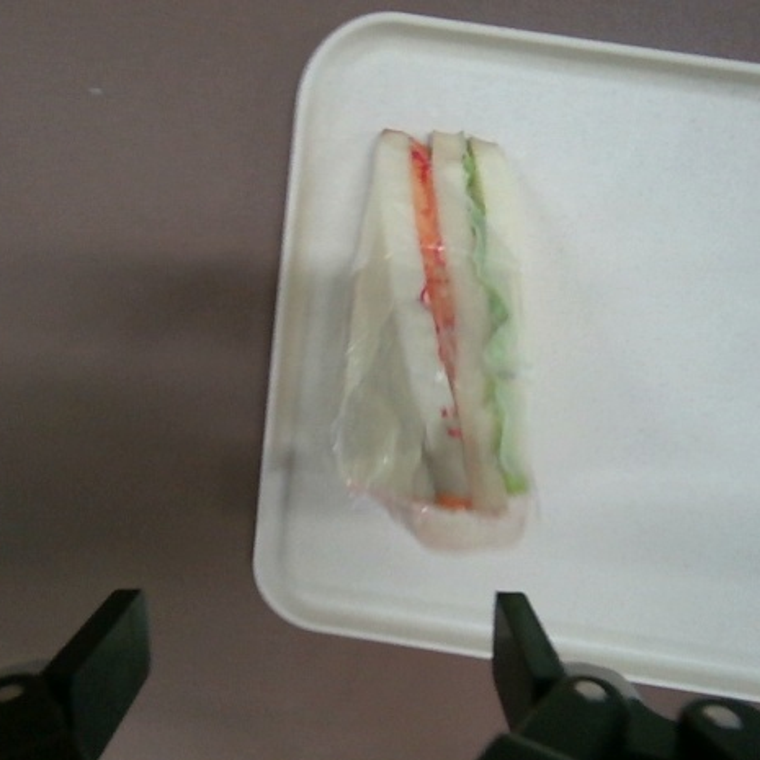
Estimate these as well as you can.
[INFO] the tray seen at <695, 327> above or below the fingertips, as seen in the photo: above
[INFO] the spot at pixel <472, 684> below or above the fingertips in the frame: below
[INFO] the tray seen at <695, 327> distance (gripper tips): 195 millimeters
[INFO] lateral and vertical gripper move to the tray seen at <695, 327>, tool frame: 147 millimeters right / 65 millimeters up
